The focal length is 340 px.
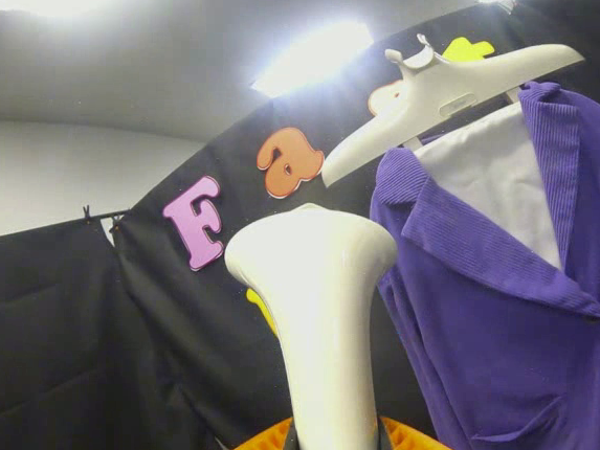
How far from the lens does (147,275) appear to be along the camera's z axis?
4.018ft

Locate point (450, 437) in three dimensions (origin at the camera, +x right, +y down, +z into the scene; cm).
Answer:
(19.0, 30.7, 32.5)

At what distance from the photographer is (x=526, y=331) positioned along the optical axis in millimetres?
280

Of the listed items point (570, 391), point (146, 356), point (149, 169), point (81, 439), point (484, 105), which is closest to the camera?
point (570, 391)

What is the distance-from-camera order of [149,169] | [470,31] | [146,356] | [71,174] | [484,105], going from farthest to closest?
[149,169], [71,174], [146,356], [470,31], [484,105]

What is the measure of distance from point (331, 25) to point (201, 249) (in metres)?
2.613

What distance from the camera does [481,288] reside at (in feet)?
1.016

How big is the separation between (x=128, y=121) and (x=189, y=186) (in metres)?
1.885

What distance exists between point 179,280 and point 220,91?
239.8 centimetres

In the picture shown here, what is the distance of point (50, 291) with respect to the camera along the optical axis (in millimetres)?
971

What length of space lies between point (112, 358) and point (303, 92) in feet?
4.111

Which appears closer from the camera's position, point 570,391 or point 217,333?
point 570,391

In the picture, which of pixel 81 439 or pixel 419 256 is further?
pixel 81 439

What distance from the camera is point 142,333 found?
115.9cm

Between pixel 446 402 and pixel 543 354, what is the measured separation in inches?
5.37

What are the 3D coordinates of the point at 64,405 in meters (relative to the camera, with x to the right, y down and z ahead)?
(-0.790, 0.612, 0.757)

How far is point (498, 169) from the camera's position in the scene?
318mm

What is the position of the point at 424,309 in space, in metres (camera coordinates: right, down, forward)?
(0.133, 0.102, 0.340)

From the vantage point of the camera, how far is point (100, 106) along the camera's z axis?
2.121 m

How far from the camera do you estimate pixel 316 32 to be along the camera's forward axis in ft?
8.509

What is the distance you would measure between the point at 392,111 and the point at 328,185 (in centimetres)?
14.1

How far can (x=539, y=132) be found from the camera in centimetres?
27.7

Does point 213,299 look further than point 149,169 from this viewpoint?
No
